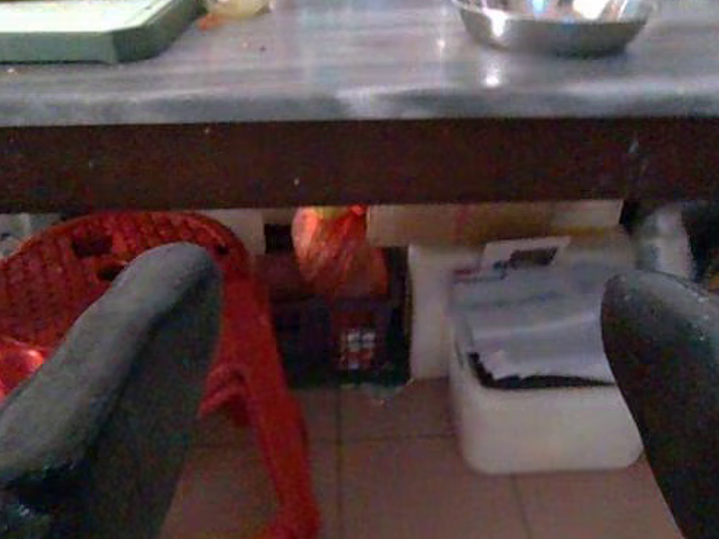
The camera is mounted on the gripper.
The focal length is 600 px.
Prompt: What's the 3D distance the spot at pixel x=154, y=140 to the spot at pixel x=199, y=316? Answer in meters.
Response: 0.327 meters

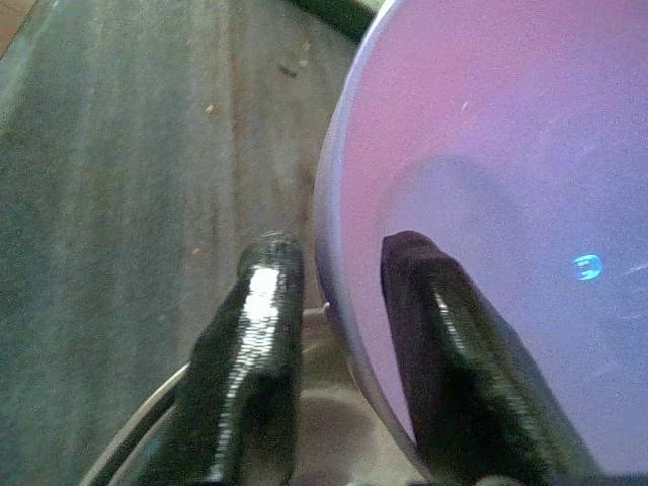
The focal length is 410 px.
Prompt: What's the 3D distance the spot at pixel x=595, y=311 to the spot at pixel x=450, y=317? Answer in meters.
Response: 0.115 meters

